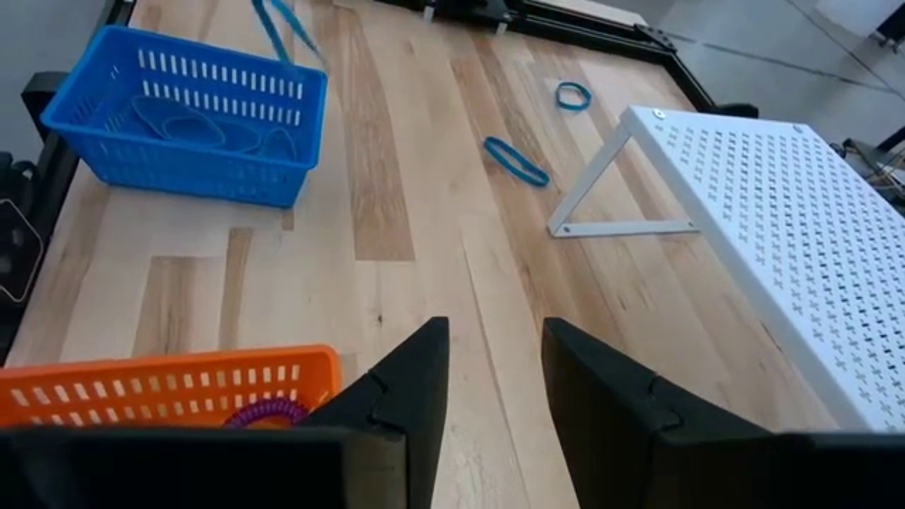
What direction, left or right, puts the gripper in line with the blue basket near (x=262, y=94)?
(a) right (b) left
b
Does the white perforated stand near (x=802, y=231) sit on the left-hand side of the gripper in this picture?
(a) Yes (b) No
b
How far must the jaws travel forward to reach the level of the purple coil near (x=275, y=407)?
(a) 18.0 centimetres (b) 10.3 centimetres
b
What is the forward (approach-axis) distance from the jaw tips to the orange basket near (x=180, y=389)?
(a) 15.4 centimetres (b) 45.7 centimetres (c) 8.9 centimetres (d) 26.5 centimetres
c
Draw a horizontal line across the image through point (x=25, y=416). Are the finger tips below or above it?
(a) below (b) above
b
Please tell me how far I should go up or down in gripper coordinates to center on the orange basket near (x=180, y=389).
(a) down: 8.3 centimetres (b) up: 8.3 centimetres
a
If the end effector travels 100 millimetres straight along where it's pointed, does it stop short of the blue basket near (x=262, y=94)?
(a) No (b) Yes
b
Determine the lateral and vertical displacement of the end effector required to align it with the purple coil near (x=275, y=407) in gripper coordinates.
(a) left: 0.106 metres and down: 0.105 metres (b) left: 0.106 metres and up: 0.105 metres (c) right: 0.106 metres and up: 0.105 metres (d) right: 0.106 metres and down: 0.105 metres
a
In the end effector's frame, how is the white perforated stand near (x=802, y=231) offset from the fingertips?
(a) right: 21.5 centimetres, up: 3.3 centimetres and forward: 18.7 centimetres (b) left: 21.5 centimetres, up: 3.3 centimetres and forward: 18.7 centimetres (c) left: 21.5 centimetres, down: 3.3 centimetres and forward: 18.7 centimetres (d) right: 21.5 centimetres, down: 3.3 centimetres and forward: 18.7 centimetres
d
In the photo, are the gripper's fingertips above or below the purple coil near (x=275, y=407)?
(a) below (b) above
b
